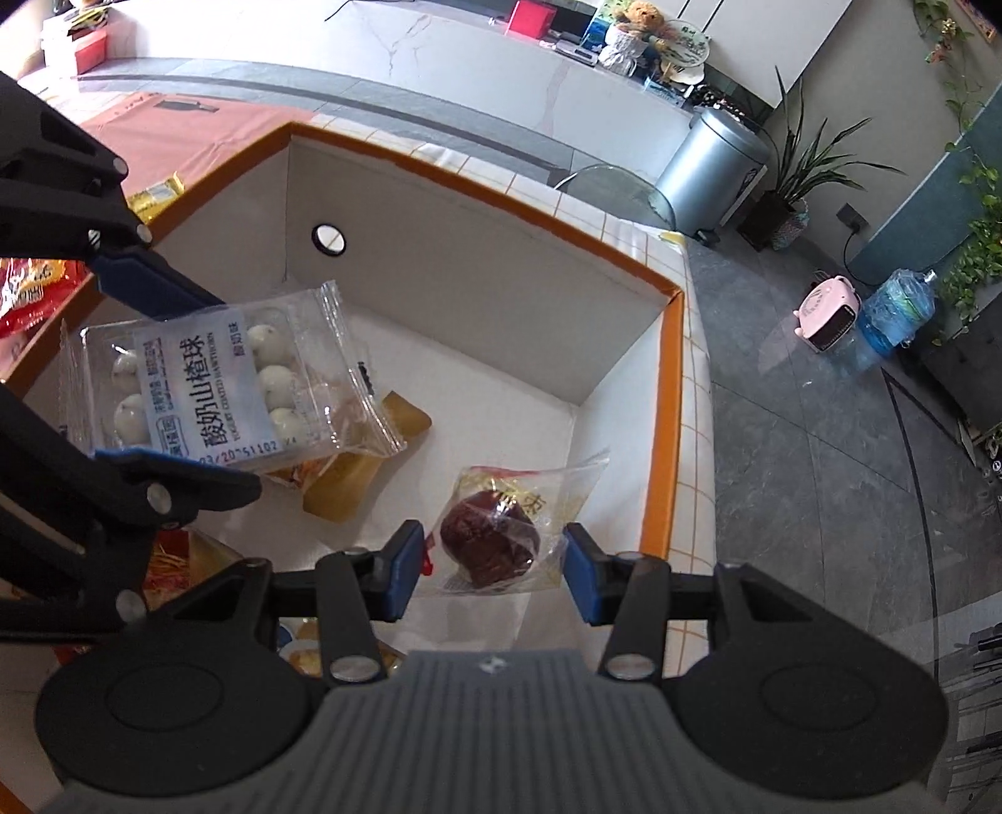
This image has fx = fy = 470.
Prompt: I'd like to know the width of the dark red sweet.
Response: around 1.0 inches

Prompt: Range to the dark red sweet?
Response: around 5.5 inches

